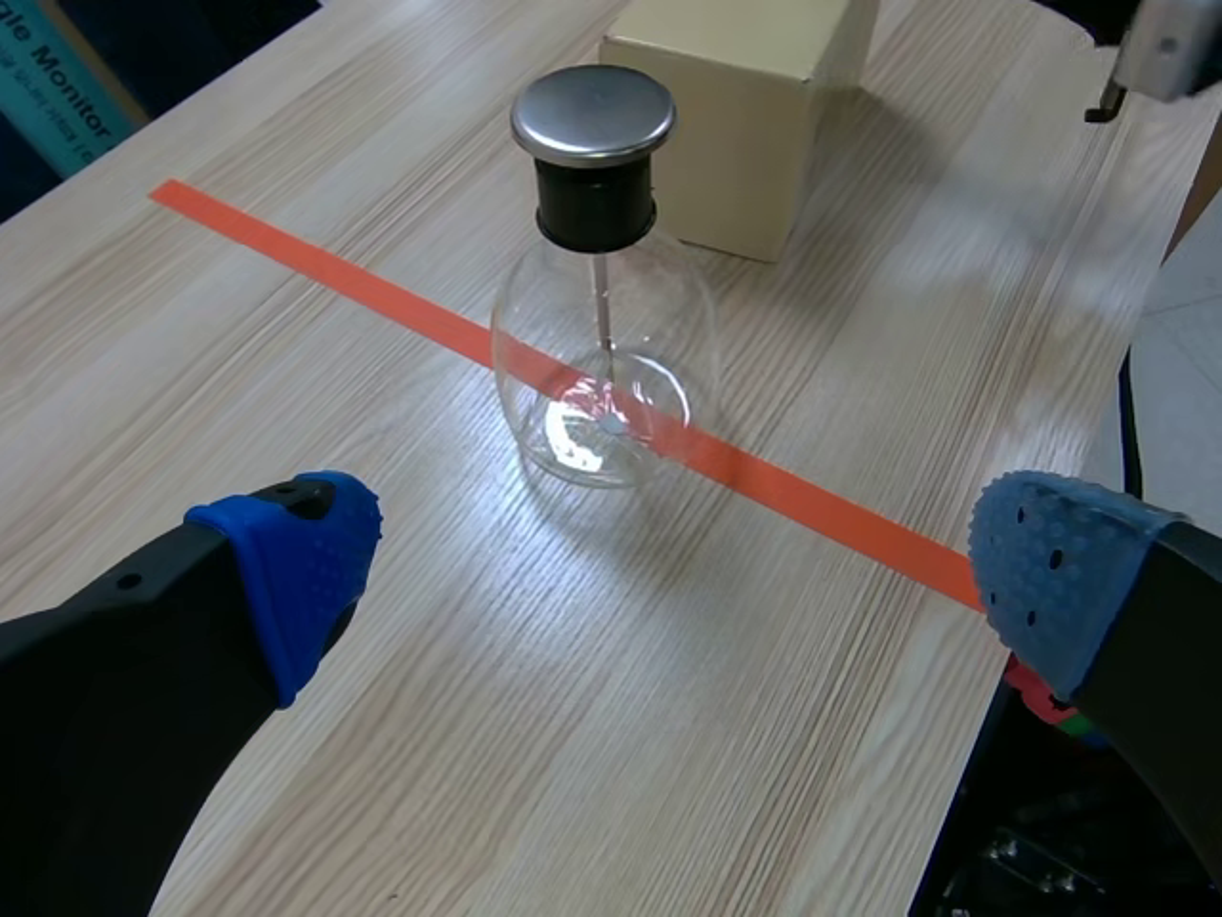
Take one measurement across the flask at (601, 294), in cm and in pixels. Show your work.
Real size ~ 16.0 cm
Edges: (588, 65), (612, 487)
Size in pixels = sqrt((612 - 588)**2 + (487 - 65)**2) = 423 px
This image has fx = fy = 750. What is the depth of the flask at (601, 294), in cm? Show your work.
Depth = focal length * real size / size in pixels = 750 * 16.0 / 423 = 28.4 cm
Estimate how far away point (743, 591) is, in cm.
30.3
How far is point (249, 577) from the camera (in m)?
0.085
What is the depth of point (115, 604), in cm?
6.9
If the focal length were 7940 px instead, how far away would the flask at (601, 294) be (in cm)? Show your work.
Depth = focal length * real size / size in pixels = 7940 * 16.0 / 423 = 300.3 cm
